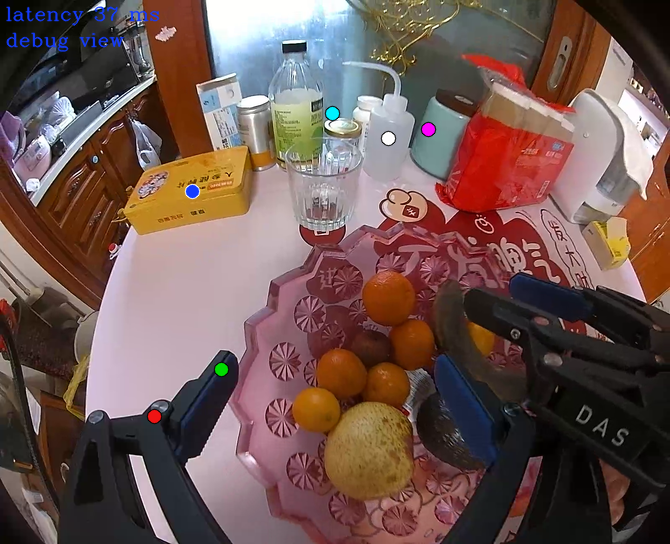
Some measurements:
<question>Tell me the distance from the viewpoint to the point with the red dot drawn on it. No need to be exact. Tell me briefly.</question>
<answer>Approximately 0.06 m.</answer>
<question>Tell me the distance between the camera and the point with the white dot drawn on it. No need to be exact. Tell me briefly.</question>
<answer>Roughly 0.31 m from the viewpoint.</answer>
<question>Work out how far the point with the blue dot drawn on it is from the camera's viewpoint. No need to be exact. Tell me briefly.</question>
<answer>0.27 m or so.</answer>
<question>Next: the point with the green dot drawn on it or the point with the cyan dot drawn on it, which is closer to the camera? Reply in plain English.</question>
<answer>Should be the point with the green dot drawn on it.</answer>
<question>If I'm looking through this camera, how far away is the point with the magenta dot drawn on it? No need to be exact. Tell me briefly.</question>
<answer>Depth: 0.33 m.</answer>
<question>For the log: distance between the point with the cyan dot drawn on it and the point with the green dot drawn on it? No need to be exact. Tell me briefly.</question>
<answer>Approximately 0.43 m.</answer>
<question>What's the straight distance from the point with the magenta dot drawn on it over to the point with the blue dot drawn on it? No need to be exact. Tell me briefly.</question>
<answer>roughly 0.35 m</answer>
